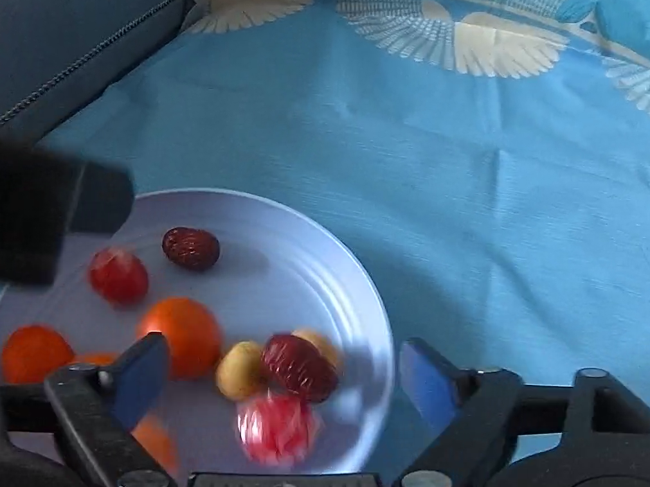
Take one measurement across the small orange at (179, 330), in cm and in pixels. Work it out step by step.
Real size ≈ 3.7 cm
Endpoints: (157, 303), (211, 369)
Size in pixels = √((211 - 157)² + (369 - 303)²) = 85 px
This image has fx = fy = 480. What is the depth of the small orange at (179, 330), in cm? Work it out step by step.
Distance = focal length × real size / size in pixels = 480 × 3.7 / 85 = 20.9 cm
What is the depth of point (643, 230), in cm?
27.4
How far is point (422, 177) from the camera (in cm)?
31.3
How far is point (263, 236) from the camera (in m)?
0.259
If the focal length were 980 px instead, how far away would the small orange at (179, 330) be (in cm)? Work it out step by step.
Distance = focal length × real size / size in pixels = 980 × 3.7 / 85 = 42.7 cm
